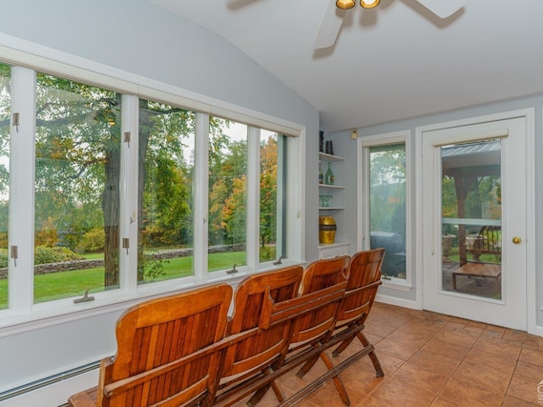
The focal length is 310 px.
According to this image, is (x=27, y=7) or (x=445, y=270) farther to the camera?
(x=445, y=270)

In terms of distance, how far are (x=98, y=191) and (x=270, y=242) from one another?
1901 mm

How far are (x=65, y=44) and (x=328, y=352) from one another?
3.06 m

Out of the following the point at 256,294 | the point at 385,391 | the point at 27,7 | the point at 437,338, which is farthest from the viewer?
the point at 437,338

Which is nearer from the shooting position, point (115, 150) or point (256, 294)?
point (256, 294)

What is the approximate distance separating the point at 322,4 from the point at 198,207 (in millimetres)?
1924

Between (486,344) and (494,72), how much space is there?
8.45 ft

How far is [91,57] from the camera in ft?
6.70

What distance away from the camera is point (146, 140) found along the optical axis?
95.9 inches

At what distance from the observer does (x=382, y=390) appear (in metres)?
2.20

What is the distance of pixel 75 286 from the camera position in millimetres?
2106

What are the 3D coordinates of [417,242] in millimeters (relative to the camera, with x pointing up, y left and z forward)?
(-496, -1854, 3937)

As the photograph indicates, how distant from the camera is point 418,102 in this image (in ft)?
11.7

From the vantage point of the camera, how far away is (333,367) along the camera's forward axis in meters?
2.01

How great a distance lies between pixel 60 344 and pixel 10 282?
49 cm

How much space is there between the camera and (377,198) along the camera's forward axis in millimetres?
4366

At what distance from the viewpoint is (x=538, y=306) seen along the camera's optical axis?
10.4 ft

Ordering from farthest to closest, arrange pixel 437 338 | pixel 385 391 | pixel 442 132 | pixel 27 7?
pixel 442 132
pixel 437 338
pixel 385 391
pixel 27 7

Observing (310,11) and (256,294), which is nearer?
(256,294)

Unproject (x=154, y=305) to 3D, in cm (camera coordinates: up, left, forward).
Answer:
(-34, 39, 103)

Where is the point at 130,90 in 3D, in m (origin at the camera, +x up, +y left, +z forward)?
(0.83, 1.03, 2.23)

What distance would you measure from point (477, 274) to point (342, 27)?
10.1ft

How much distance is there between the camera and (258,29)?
2.71 metres
